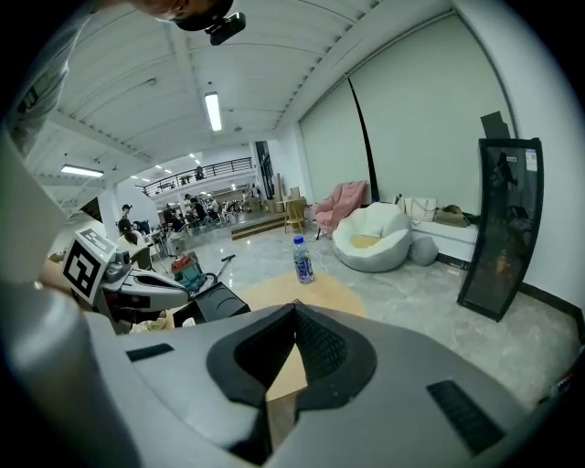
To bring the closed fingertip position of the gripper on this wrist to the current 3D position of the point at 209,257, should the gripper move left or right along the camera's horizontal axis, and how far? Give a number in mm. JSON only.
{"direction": "left", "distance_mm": 1701}

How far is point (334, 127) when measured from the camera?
2.023 metres

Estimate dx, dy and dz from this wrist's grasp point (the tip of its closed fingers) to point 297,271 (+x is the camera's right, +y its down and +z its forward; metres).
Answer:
(0.018, 0.102, 0.483)

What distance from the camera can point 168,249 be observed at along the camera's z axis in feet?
9.811

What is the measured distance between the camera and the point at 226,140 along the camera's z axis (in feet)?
10.296

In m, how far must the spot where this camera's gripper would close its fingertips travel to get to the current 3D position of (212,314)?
0.443

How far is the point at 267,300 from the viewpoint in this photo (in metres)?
0.529

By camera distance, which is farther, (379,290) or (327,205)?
(327,205)

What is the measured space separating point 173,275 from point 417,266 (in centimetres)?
349.5

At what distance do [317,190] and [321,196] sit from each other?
188 mm

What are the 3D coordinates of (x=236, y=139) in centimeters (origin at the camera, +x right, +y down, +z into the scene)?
(-163.8, -270.7, 323.9)

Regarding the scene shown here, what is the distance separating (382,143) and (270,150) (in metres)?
4.221

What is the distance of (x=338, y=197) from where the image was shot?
2.201m

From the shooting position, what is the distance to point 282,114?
2.842 meters

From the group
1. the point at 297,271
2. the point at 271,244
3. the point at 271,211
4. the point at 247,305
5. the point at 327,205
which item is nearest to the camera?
the point at 247,305

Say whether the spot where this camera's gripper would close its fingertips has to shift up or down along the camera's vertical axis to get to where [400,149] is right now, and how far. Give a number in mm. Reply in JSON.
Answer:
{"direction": "up", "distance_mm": 1086}

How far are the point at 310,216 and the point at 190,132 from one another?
3.472 metres

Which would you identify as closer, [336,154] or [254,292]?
[254,292]

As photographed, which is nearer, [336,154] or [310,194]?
[336,154]

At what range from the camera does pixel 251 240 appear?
302.4 centimetres

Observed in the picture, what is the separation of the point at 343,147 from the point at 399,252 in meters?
1.919

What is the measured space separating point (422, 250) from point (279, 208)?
420.4 cm

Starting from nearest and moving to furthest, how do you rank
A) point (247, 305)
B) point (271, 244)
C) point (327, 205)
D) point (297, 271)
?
point (247, 305) → point (297, 271) → point (327, 205) → point (271, 244)

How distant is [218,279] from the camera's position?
1647mm

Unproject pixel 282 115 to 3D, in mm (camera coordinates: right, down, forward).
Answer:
(-306, -3072, 2863)

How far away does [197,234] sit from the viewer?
380.9cm

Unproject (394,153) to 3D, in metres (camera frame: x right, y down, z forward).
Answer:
(1.229, -1.028, 1.342)
